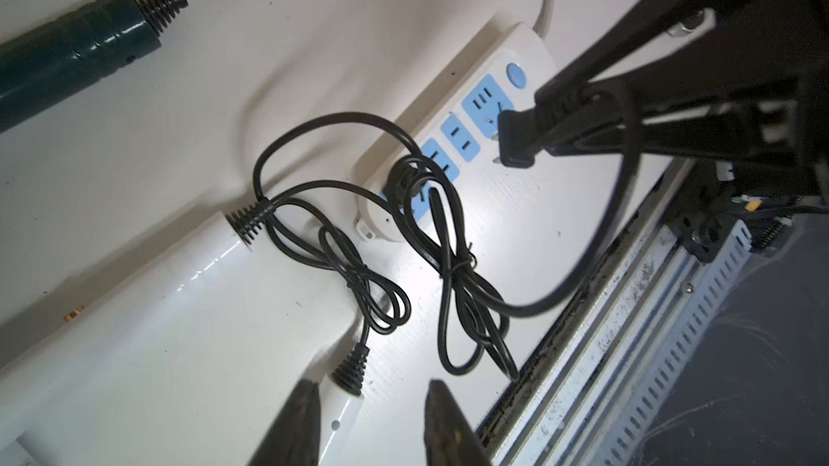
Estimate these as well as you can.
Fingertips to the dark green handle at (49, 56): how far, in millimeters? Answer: 233 mm
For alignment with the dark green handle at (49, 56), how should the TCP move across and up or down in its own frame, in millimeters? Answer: left: 174 mm / up: 72 mm
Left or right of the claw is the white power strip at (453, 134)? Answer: right
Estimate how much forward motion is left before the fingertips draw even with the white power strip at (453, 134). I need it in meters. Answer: 0.179 m
